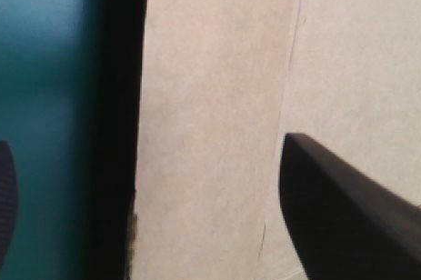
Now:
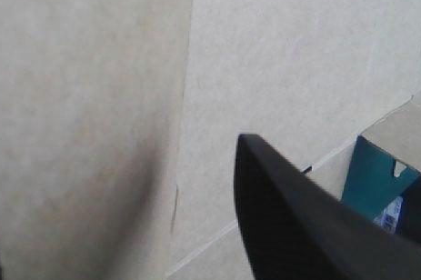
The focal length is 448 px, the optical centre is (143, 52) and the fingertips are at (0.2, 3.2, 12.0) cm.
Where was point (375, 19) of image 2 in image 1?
out of view
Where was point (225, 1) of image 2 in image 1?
[306, 88]
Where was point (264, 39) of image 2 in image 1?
[334, 117]
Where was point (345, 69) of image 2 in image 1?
[403, 147]
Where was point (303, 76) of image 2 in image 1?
[365, 150]
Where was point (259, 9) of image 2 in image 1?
[331, 94]
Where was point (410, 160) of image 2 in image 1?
out of view
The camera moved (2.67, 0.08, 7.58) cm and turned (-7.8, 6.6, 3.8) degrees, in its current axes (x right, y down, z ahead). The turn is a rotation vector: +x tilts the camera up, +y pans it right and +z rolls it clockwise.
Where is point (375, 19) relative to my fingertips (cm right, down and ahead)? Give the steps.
Match in image 1: out of view, so can't triangulate
Depth ≈ 27.6 cm
Right of the camera ≈ 14.1 cm
Down from the camera ≈ -2.0 cm
Offset = (right, down, depth) − fingertips = (14.1, -2.0, 27.6) − (0.2, 3.2, 12.0) = (13.9, -5.2, 15.6) cm
If I closed now, would that point be between the fingertips? no
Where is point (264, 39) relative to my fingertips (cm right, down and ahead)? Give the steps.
Match in image 1: (334, 117)
Lens distortion: small, but there's too little parallax to triangulate reliably
Depth ≈ 19.2 cm
Right of the camera = (x − centre x) × depth / focal length = (264 − 143) × 19.2 / 448 = 5.2 cm
Down from the camera = (y − centre y) × depth / focal length = (39 − 52) × 19.2 / 448 = -0.6 cm
Offset = (right, down, depth) − fingertips = (5.2, -0.6, 19.2) − (0.2, 3.2, 12.0) = (5.0, -3.8, 7.2) cm
If I closed now, would that point be between the fingertips? no
